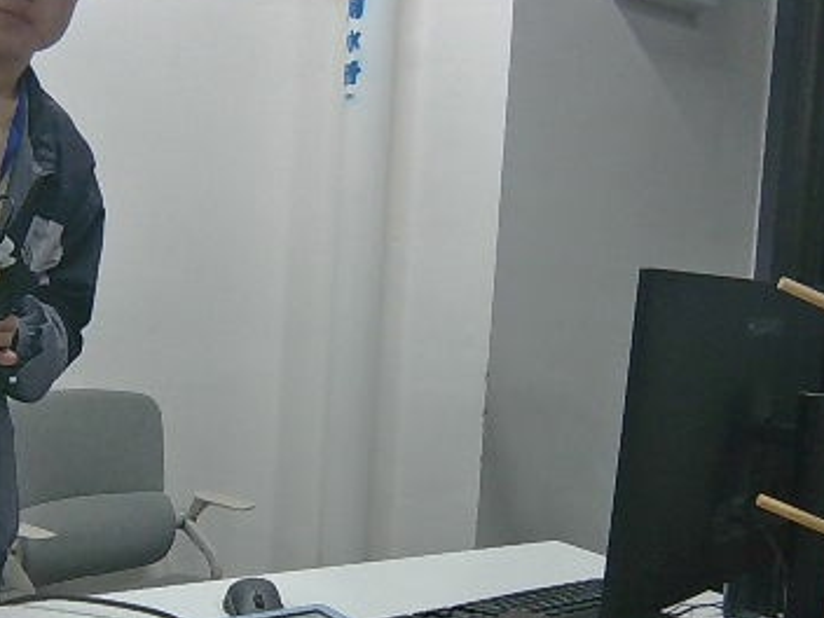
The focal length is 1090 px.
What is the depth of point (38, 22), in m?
1.342
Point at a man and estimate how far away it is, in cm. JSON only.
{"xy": [10, 160], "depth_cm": 145.0}
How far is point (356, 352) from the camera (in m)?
2.712
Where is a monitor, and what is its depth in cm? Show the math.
Pixel: (724, 422)
Edge pixels: (724, 588), (760, 281)
Apparent size = sqrt((760 - 724)^2 + (588 - 281)^2) = 309 px
Physical size ≈ 31.9 cm
Depth = focal length * physical size / apparent size = 1090 * 31.9 / 309 = 112.5 cm
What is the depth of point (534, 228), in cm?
248.8
